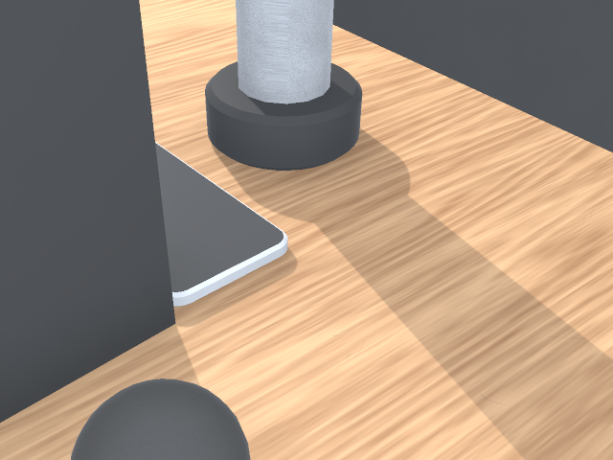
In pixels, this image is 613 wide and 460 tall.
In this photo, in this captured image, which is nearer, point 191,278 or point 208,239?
point 191,278

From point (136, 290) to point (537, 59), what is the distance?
40.5cm

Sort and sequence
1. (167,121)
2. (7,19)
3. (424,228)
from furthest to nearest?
(167,121) > (424,228) > (7,19)

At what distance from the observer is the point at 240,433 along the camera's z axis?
0.735ft

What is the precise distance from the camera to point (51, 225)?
0.820 feet

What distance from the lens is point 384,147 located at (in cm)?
45.0

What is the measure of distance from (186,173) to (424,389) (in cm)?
18.6

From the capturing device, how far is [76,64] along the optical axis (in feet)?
0.75

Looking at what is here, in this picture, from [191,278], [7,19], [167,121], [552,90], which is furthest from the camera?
[552,90]

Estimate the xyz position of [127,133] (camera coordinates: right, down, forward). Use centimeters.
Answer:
(-6.3, -3.4, 25.5)

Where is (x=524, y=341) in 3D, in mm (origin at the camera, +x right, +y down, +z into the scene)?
(94, 48, 314)

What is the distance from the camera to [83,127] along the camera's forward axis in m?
0.24

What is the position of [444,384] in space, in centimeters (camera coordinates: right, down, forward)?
(5.6, 6.2, 29.3)

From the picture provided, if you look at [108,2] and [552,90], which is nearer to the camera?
[108,2]

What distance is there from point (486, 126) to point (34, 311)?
0.32 metres

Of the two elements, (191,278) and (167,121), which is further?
(167,121)

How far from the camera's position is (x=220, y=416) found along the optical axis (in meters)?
0.22

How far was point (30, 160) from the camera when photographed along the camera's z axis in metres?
0.23

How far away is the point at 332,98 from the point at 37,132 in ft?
0.73

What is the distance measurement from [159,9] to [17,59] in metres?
0.45

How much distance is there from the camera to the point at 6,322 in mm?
255

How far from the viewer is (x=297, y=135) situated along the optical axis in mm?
407

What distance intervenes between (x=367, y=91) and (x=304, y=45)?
0.12m
